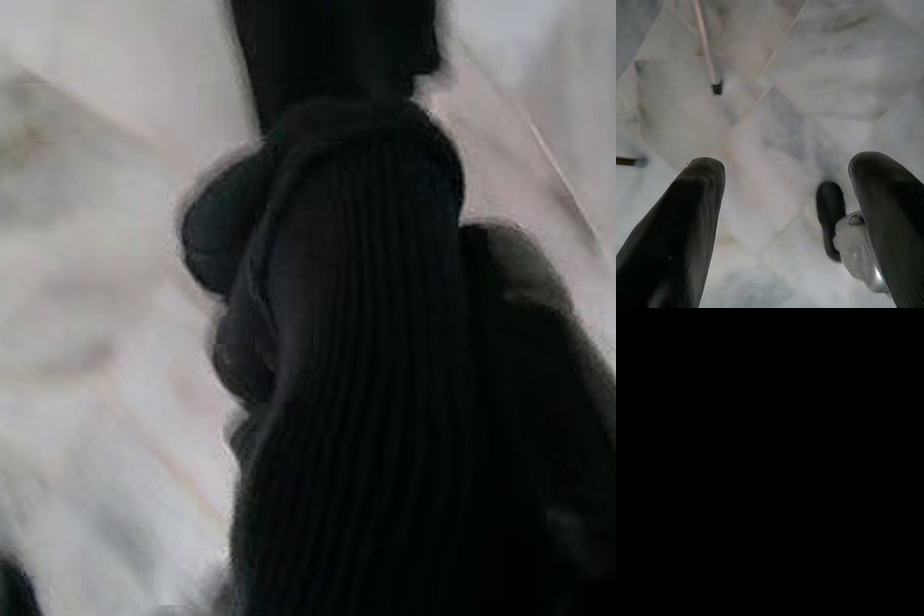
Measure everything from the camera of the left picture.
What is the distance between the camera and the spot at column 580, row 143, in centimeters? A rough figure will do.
About 65 cm.
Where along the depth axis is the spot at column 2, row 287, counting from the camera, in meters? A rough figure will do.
Roughly 0.70 m from the viewpoint.
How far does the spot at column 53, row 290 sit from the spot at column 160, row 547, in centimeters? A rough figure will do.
Straight line: 25 cm.
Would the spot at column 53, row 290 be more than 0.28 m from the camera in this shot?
Yes
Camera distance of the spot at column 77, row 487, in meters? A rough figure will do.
The camera is 0.67 m from the spot at column 77, row 487.
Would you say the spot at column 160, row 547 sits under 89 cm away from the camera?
Yes
